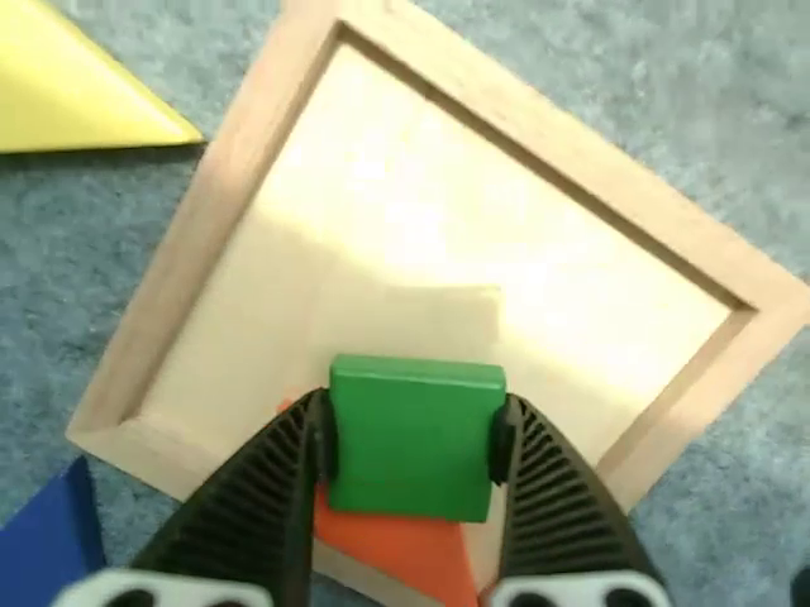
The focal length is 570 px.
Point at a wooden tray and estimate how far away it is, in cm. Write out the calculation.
Pixel: (392, 199)
Edge pixels: (186, 193), (676, 457)
Size in pixels = √((676 − 186)² + (457 − 193)²) = 557 px
True size ≈ 12.1 cm
Depth = focal length × true size ÷ size in pixels = 570 × 12.1 ÷ 557 = 12.4 cm
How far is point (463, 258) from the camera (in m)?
0.12
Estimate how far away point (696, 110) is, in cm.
11.6
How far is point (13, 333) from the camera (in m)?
0.13
